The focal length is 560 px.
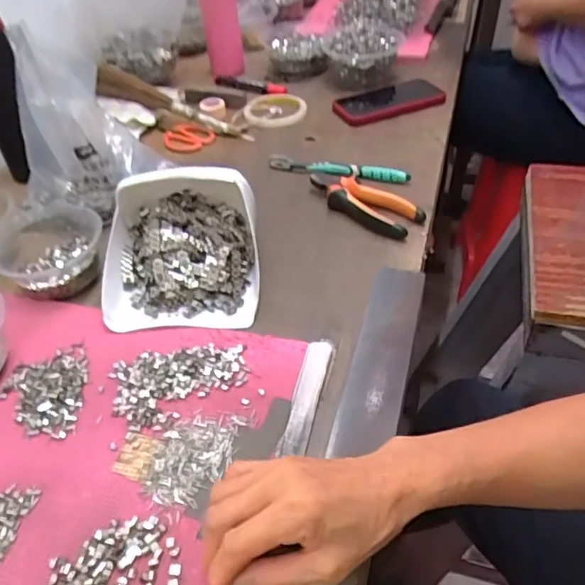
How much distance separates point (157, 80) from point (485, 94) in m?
0.677

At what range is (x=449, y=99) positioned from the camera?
0.859m

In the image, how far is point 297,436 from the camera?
43.3 cm

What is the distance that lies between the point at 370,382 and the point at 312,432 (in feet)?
0.218

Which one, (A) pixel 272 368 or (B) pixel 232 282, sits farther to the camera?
(B) pixel 232 282

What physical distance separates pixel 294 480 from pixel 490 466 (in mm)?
126

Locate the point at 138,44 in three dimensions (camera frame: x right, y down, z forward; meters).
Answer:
(-0.245, -0.393, 0.882)

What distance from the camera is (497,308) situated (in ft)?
3.165

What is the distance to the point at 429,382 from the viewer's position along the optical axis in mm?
1134

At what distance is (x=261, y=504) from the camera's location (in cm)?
31.7

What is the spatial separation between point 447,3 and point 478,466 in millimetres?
1128

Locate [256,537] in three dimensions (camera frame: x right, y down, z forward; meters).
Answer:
(-0.020, 0.135, 0.306)

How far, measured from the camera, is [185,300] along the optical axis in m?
0.546

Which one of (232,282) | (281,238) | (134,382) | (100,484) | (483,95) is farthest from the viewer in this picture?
(483,95)

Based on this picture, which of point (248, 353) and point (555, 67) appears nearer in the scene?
point (248, 353)

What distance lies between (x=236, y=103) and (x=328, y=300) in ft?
1.522

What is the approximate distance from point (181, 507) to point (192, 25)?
92.0cm

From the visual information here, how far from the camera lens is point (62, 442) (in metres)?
0.441

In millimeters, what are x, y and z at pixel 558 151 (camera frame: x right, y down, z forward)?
(578, -307, 1211)

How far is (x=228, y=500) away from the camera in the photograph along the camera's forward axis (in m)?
0.328

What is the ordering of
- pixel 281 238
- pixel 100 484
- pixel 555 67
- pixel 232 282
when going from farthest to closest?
pixel 555 67
pixel 281 238
pixel 232 282
pixel 100 484

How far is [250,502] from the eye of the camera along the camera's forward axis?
320 millimetres
